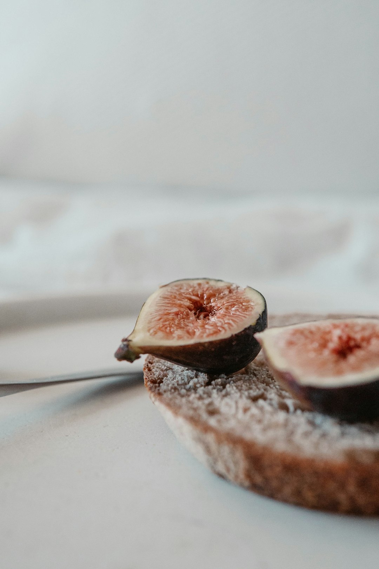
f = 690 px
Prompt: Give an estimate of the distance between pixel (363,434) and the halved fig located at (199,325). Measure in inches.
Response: ~3 in

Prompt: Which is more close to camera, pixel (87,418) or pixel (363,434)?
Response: Pixel (363,434)

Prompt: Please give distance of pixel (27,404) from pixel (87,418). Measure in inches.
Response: ~1 in

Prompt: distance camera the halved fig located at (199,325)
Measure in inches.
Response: ~10 in

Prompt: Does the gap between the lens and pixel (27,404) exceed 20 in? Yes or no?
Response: No

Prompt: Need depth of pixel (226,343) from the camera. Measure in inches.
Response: ~9 in

